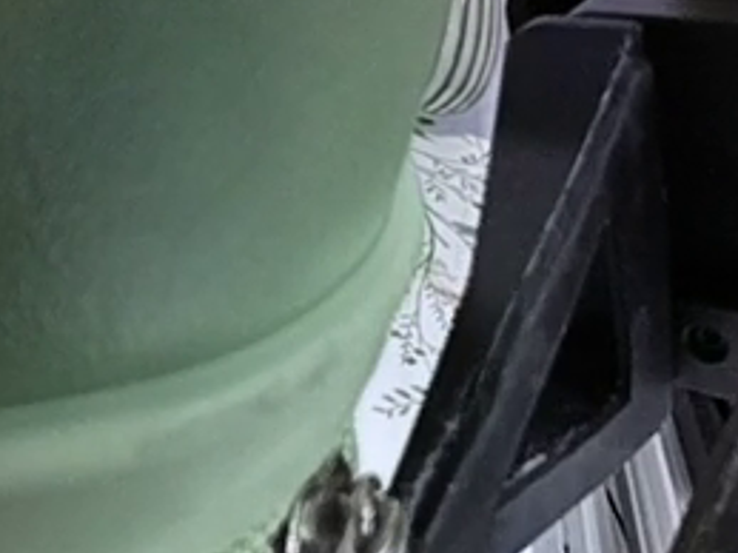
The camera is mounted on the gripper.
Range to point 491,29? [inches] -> 18.8
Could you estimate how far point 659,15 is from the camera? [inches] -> 5.0
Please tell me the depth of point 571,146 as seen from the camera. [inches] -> 4.7
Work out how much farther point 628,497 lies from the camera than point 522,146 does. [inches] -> 6.4
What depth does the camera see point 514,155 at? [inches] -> 4.8
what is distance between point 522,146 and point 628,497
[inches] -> 7.6
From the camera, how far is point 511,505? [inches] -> 4.6
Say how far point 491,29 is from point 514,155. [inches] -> 14.7
